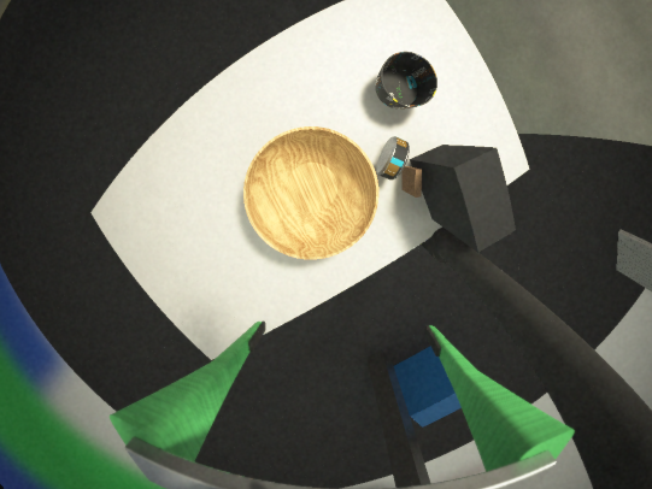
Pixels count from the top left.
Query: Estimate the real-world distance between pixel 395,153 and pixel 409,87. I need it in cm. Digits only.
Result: 17.4
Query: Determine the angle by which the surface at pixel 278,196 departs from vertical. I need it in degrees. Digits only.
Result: 49
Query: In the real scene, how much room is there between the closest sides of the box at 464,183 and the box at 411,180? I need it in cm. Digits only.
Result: 0.9
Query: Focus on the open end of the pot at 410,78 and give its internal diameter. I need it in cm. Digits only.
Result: 10.4
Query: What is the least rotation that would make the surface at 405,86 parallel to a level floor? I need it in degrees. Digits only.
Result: 0
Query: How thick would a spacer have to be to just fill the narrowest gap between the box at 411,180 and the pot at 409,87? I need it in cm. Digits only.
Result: 11.7
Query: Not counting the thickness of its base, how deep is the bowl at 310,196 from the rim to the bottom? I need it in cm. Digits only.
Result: 9.5
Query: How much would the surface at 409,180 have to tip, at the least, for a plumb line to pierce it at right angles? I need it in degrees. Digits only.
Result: 90
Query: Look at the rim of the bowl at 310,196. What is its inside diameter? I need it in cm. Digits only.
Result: 23.1
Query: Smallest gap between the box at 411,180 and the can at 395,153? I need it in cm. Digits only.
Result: 2.0
